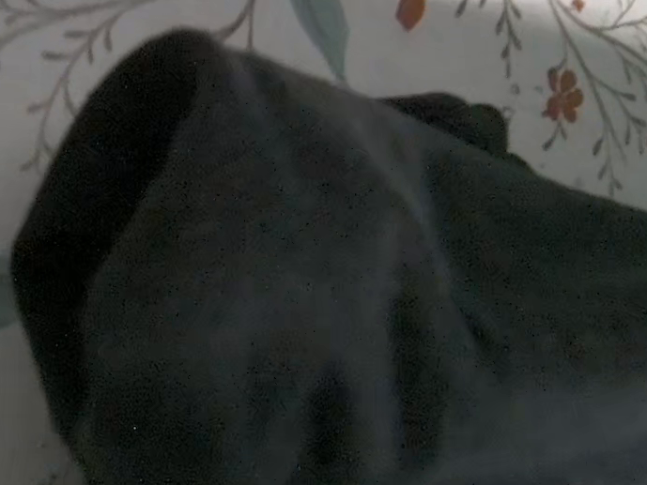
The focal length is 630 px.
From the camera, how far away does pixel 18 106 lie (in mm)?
96

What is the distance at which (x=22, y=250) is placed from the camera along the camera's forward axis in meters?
0.097

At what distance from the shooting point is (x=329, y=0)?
131mm

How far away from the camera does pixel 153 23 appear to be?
110 mm

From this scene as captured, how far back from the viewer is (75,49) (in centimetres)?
10.2

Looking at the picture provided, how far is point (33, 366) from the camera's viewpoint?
9.8 cm

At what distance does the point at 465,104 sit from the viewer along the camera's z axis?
0.150 metres

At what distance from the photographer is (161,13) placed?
11.1 centimetres

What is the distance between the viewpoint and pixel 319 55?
130 mm
